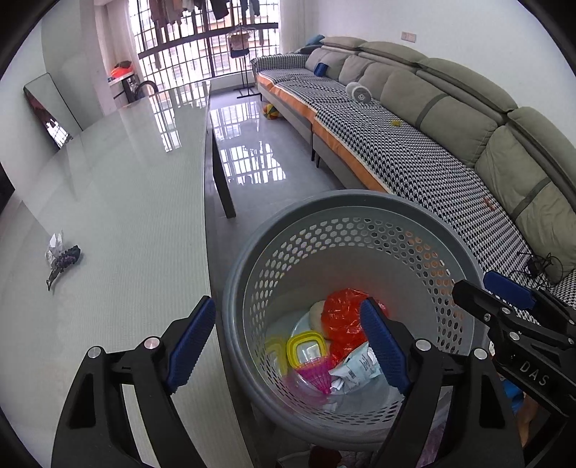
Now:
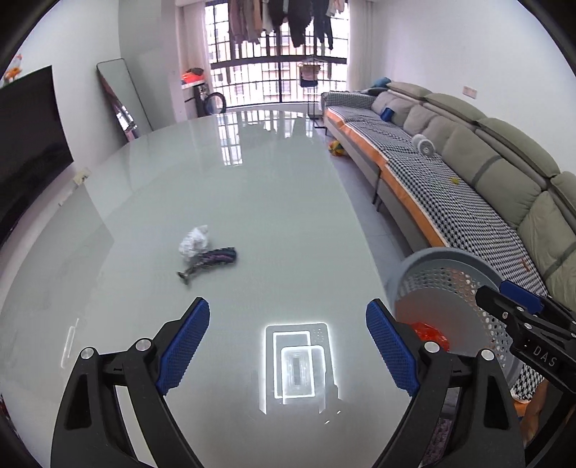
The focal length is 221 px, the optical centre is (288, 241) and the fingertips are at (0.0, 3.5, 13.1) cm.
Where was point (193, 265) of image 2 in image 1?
[52, 271]
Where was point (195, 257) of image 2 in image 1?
[53, 263]
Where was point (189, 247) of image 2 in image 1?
[49, 254]
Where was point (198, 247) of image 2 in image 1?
[54, 252]
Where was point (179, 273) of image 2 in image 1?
[47, 280]
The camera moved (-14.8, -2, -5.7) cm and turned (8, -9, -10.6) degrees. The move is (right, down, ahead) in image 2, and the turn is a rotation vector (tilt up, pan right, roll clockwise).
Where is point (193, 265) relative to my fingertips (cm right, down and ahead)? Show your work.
In image 1: (52, 271)
Lens distortion: too large to triangulate
Estimated depth ≈ 23.8 cm
Right of the camera ≈ -11.0 cm
Down from the camera ≈ 2.9 cm
From the fingertips = (right, down, depth) - fingertips = (-11.0, 2.9, 23.8) - (0.0, 3.5, 13.1) = (-11.0, -0.6, 10.7) cm
Between the fingers? no
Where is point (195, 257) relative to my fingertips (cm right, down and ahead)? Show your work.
In image 1: (53, 263)
Lens distortion: too large to triangulate
Estimated depth ≈ 24.3 cm
Right of the camera ≈ -10.9 cm
Down from the camera ≈ 2.0 cm
From the fingertips = (right, down, depth) - fingertips = (-10.9, 2.0, 24.3) - (0.0, 3.5, 13.1) = (-10.9, -1.5, 11.2) cm
Between the fingers? no
